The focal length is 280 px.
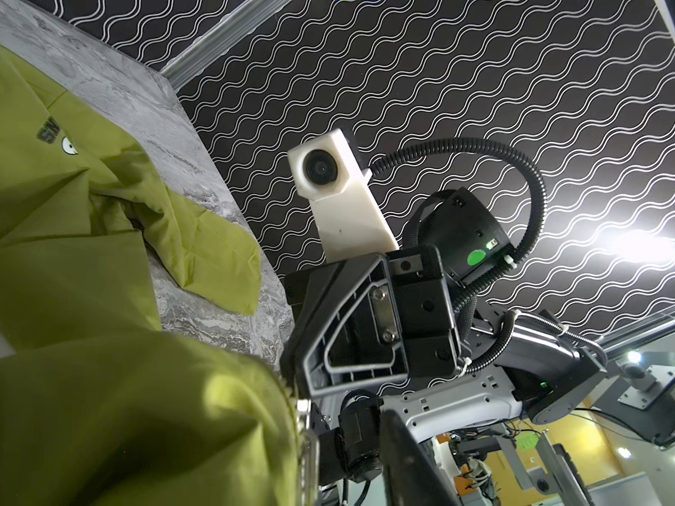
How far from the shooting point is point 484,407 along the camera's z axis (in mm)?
398

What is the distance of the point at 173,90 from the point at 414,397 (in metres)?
0.728

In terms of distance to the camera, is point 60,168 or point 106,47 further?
point 106,47

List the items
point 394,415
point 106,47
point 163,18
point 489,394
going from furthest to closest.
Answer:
point 163,18
point 106,47
point 489,394
point 394,415

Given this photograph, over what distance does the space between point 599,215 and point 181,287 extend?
761 mm

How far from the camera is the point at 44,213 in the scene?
0.733 ft

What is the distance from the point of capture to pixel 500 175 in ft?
1.911

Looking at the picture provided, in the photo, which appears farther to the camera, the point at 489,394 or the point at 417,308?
the point at 489,394

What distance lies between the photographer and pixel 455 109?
1.864 feet

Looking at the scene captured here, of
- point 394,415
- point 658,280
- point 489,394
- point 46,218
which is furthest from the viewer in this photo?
point 658,280

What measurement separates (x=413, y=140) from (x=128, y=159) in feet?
1.656

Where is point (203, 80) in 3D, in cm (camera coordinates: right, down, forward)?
(-30.4, -36.7, 62.0)

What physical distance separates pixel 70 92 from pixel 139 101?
0.770 ft

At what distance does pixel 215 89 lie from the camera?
24.51 inches

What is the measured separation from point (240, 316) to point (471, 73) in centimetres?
60.9

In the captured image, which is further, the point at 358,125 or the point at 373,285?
the point at 358,125

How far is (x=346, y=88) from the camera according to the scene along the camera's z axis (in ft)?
1.966

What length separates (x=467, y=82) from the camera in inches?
21.76

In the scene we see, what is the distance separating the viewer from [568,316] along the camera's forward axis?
2.042 ft

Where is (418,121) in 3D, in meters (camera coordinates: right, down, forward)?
(0.170, -0.260, 0.584)

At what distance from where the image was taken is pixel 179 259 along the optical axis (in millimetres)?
351

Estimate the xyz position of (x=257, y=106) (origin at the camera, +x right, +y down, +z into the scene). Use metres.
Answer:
(-0.181, -0.309, 0.621)

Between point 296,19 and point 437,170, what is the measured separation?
16.50 inches
